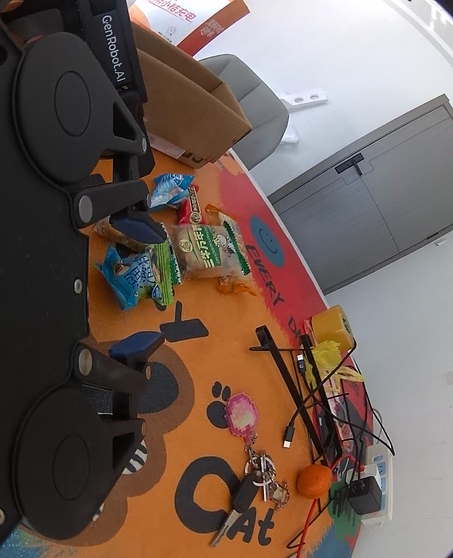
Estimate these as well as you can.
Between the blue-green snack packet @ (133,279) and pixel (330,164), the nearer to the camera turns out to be the blue-green snack packet @ (133,279).
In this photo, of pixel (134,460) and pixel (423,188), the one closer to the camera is pixel (134,460).
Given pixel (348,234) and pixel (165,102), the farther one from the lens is pixel (348,234).
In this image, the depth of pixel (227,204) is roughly 14.4 inches.
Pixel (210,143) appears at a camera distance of 11.2 inches.
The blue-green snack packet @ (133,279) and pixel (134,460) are 4.5 inches apart.
